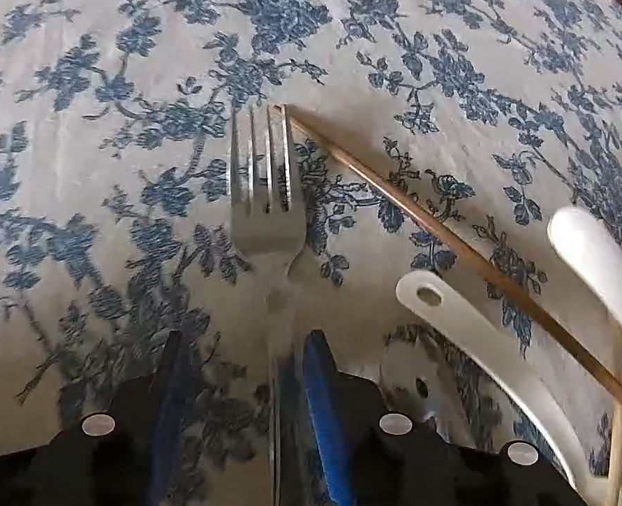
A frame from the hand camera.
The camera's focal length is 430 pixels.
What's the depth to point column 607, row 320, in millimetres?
Around 152 mm
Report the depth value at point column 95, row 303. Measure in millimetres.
Around 133 mm
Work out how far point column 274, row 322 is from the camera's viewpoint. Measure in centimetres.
Around 13.8 cm
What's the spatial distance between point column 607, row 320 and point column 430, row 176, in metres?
Around 0.102 m
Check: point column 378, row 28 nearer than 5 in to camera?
No
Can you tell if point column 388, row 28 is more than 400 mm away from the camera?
No
